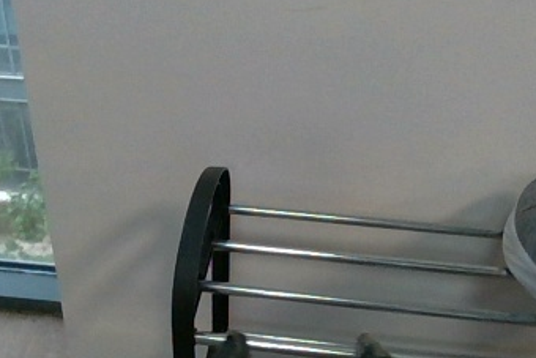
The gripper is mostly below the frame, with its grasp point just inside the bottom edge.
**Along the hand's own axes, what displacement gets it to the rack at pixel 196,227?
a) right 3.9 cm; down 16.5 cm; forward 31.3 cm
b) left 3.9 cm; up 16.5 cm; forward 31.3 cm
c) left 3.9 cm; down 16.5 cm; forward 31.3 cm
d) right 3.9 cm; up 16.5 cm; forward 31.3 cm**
c

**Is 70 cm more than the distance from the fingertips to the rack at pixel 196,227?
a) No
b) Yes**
b

